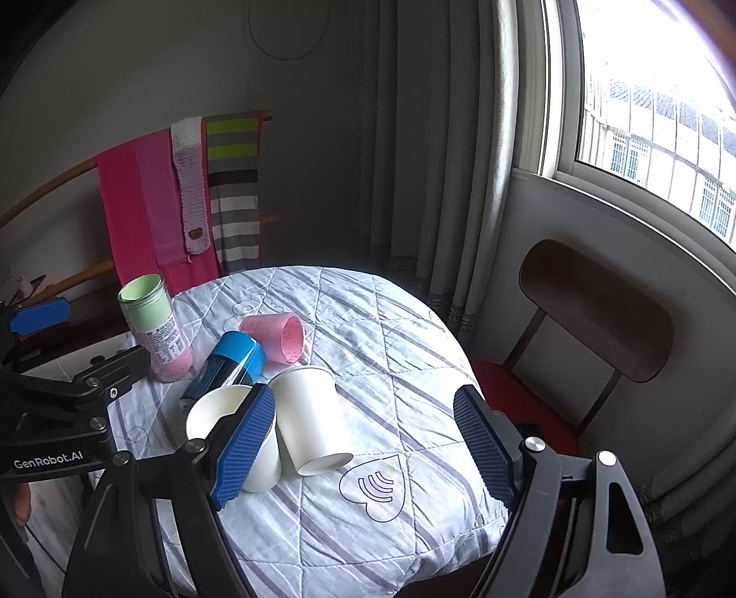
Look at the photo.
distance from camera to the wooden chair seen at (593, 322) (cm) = 47.6
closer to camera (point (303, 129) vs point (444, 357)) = point (444, 357)
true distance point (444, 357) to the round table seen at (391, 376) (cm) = 8.0
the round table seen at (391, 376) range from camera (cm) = 32.9
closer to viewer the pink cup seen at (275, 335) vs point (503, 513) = point (503, 513)
